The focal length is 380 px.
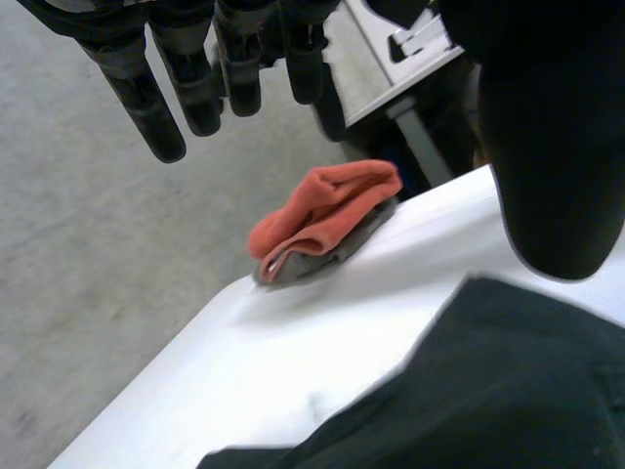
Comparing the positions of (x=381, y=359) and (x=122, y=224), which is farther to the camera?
(x=122, y=224)

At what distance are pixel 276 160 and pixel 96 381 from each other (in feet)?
2.730

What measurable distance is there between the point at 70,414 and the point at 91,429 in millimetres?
46

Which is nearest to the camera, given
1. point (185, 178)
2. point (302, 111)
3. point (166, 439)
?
point (166, 439)

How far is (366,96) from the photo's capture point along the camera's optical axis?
2120 millimetres

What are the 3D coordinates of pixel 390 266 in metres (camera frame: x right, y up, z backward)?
(0.089, -0.033, -0.448)

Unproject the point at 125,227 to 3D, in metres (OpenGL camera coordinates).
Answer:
(-0.385, 0.022, -0.782)

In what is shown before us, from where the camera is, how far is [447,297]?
1.065 feet

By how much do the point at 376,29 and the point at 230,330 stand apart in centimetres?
234.5

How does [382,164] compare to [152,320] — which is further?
[152,320]

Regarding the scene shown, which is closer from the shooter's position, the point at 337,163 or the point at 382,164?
the point at 382,164

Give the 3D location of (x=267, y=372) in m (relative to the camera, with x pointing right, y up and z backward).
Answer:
(-0.048, -0.141, -0.400)

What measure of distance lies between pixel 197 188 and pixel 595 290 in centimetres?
88.0

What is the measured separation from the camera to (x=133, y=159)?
2.792ft

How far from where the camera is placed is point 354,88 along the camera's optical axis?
2.007m

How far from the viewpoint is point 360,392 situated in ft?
0.934

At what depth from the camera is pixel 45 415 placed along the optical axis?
577 millimetres

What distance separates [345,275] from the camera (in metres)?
0.505

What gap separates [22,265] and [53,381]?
195 millimetres

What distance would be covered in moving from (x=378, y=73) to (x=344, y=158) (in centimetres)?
108.3

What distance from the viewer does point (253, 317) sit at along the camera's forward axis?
0.579 meters

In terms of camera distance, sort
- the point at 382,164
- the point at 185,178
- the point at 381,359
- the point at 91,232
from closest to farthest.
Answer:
1. the point at 381,359
2. the point at 382,164
3. the point at 91,232
4. the point at 185,178

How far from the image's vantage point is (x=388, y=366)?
29.2 cm
